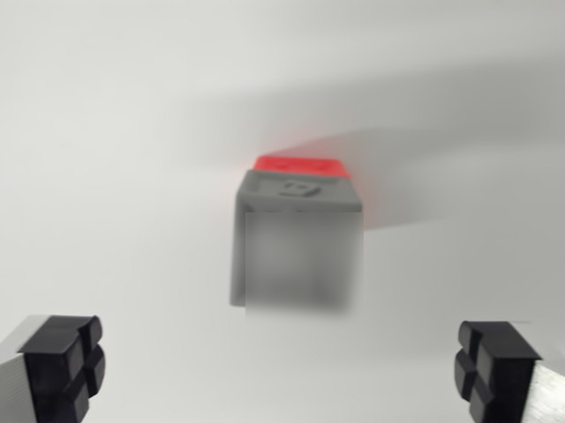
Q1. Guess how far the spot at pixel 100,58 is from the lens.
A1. 276 millimetres

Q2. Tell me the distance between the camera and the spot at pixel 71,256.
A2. 311 millimetres

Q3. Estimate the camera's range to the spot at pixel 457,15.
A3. 267 millimetres

